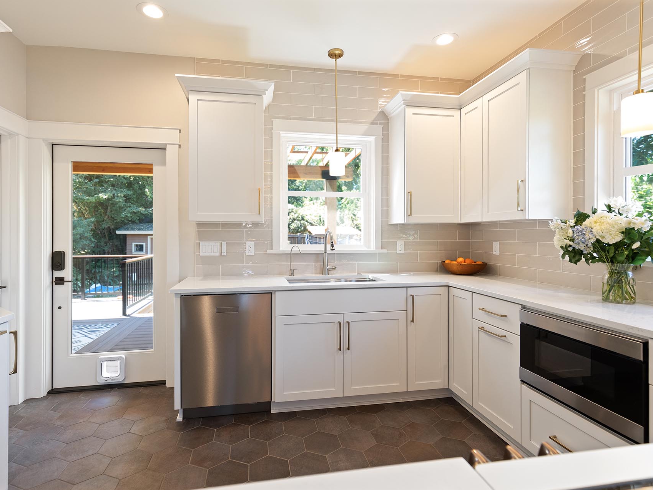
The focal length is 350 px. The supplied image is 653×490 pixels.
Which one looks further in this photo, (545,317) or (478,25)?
(478,25)

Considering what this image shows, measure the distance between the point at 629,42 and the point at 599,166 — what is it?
0.70m

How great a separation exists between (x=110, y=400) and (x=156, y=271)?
1038 millimetres

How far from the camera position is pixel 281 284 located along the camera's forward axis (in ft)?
8.34

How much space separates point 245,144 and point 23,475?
240cm

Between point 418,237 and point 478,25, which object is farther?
point 418,237

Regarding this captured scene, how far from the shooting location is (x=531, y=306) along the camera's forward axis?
1924 millimetres

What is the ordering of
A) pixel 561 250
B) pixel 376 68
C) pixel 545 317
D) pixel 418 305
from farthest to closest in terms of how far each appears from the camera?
pixel 376 68, pixel 418 305, pixel 561 250, pixel 545 317

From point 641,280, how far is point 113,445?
10.6 ft

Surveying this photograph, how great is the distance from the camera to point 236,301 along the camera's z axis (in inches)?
94.5

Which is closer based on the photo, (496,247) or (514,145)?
(514,145)

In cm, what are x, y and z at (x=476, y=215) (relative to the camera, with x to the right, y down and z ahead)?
(122, -24, 290)

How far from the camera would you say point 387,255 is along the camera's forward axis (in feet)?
10.9

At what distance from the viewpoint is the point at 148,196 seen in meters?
2.97

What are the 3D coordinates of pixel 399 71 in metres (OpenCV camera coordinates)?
(0.67, -1.62, 3.30)

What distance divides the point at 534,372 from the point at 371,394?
1128 mm

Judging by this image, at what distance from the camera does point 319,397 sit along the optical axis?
2509 mm

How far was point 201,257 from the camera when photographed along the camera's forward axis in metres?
2.98

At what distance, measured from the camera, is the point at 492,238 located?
10.4 feet

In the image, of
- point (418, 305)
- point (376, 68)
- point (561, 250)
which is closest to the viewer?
point (561, 250)

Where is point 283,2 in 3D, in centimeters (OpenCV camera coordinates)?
(-29, -159, 230)

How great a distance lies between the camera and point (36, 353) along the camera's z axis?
272 cm

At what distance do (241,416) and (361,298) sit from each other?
118 cm
